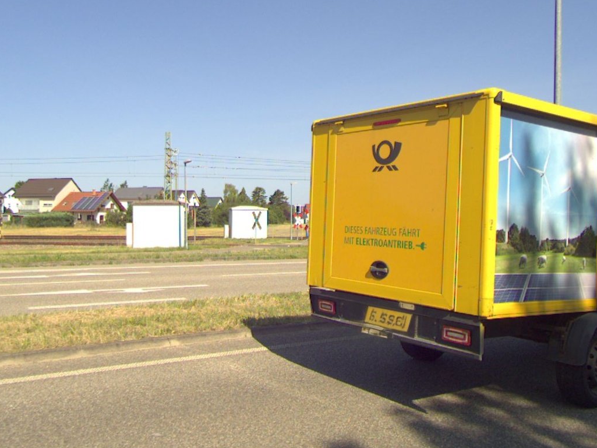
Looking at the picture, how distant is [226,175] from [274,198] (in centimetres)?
58

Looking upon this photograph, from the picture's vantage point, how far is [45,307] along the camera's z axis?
30.3 feet

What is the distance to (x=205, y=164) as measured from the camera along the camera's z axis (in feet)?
15.0

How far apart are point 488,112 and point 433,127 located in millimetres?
588

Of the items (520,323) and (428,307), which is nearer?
(428,307)

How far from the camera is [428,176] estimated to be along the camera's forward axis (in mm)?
3747

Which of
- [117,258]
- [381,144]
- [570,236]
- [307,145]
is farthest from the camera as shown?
[117,258]

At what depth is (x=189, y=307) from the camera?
902cm

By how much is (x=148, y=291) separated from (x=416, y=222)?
904cm

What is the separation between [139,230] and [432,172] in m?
28.6

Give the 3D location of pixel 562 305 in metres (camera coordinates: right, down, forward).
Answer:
(1.92, 0.57, 4.63)

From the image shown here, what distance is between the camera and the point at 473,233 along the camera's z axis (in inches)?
159

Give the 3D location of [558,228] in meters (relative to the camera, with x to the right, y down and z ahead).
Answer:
(1.90, 0.02, 4.63)

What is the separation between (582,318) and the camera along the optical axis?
565cm

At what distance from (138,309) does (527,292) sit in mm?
5887

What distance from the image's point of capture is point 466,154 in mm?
3954

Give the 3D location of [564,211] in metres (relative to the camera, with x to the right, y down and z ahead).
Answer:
(1.96, -0.09, 4.70)

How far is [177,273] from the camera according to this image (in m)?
15.2

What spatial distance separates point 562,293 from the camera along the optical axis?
470cm

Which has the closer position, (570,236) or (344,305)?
(344,305)

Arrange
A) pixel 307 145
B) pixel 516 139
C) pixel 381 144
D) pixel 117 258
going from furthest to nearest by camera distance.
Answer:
pixel 117 258, pixel 516 139, pixel 307 145, pixel 381 144

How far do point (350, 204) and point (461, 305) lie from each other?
44.6 inches

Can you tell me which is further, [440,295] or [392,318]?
[440,295]
